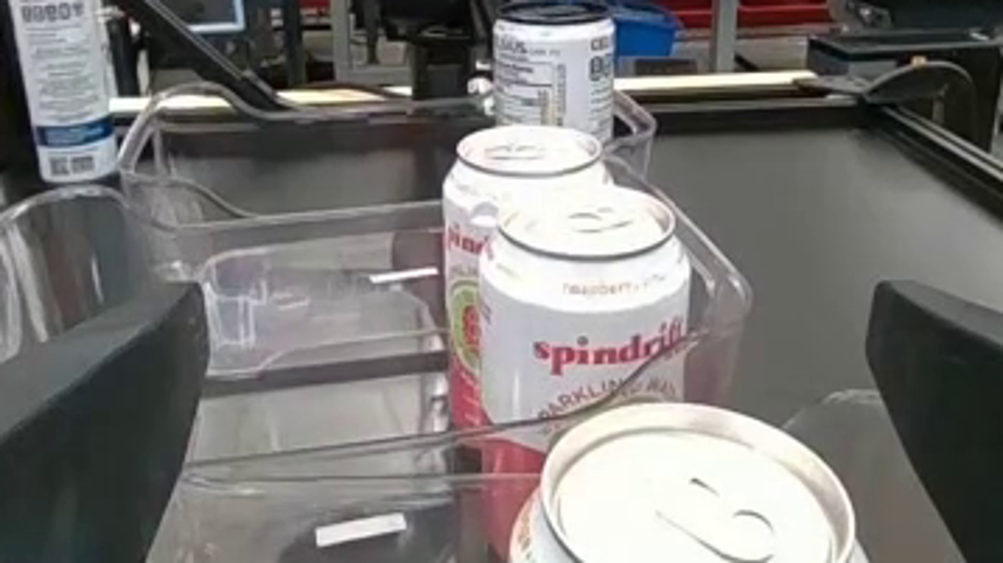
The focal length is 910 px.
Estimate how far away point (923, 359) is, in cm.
9.5
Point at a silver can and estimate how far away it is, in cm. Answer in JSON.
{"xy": [553, 35], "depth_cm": 41.2}
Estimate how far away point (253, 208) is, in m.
0.627
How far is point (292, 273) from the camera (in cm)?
47.2
